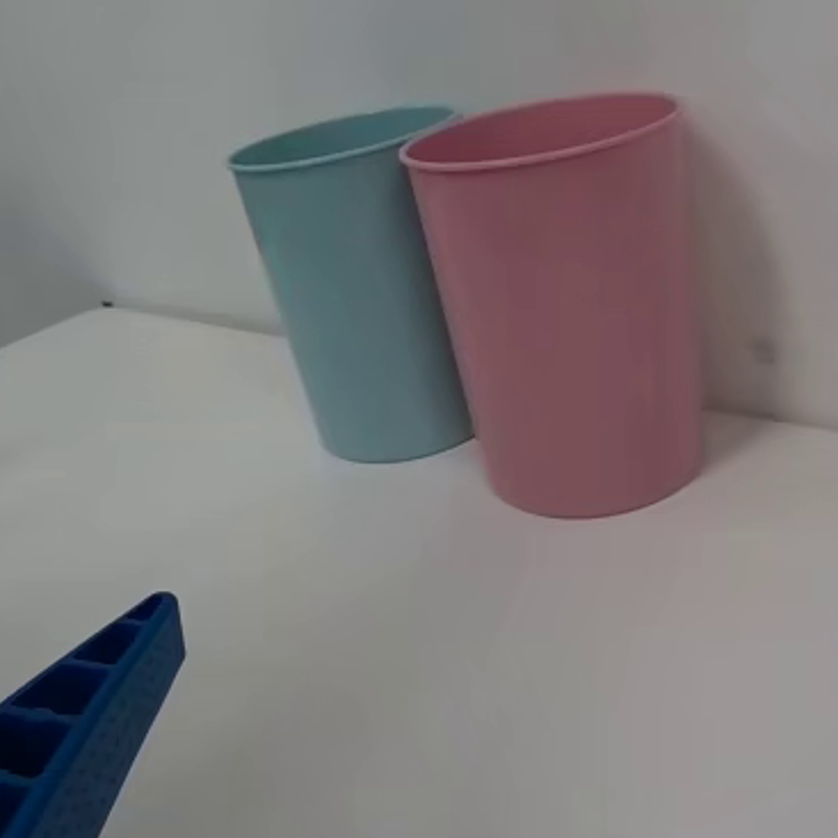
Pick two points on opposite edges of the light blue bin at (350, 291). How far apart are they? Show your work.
Actual span ≈ 26.8 cm
Opposite edges: (337, 120), (398, 462)
Apparent span = √((398 − 337)² + (462 − 120)²) = 347 px
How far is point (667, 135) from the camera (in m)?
0.475
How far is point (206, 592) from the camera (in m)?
0.540
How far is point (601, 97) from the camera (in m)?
0.570
